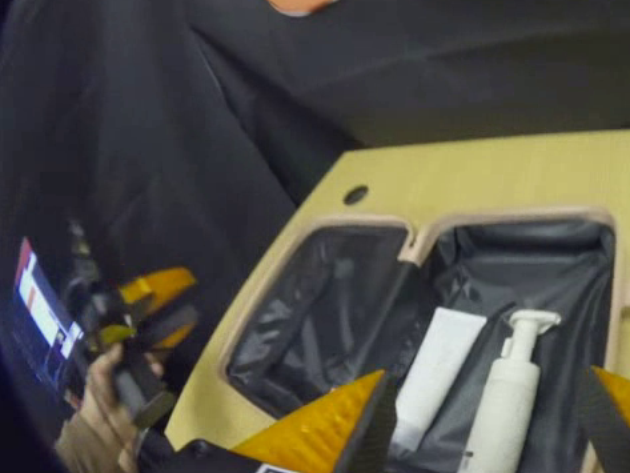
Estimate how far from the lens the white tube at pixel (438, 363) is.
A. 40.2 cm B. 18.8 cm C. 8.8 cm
A
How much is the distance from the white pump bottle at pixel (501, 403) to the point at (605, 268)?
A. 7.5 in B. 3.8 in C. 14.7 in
A
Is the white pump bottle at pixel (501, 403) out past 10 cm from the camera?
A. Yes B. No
A
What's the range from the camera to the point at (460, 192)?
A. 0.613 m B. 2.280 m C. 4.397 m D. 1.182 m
A
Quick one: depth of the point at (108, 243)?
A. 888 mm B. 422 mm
A
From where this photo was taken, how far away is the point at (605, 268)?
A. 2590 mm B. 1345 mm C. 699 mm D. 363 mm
D
